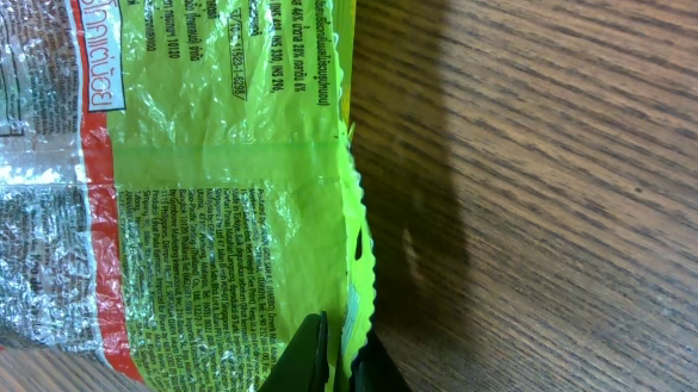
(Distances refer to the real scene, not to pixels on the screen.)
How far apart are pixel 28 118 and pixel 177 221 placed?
48mm

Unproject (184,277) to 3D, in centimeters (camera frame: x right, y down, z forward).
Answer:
(-4.3, 2.1, 10.0)

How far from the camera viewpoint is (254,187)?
0.093m

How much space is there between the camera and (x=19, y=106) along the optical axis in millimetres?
97

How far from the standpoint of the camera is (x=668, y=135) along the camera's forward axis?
2.93 inches

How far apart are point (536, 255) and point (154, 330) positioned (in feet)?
0.322

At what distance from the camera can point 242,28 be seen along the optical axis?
0.085 metres

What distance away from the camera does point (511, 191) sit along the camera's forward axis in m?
0.086

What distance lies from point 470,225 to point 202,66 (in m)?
0.072

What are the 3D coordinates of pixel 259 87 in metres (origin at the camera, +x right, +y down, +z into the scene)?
(-0.021, -0.025, 0.088)

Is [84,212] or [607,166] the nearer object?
[607,166]

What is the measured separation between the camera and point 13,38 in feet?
0.307

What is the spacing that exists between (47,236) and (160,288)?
3.7 cm

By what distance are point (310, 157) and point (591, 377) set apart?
78mm

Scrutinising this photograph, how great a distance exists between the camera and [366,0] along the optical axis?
9.0cm

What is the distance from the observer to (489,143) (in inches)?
3.37

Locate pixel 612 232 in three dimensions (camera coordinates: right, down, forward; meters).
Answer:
(0.054, 0.008, 0.080)

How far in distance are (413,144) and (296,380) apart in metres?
0.056

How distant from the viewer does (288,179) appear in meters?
0.092

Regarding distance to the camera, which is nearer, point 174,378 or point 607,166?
point 607,166
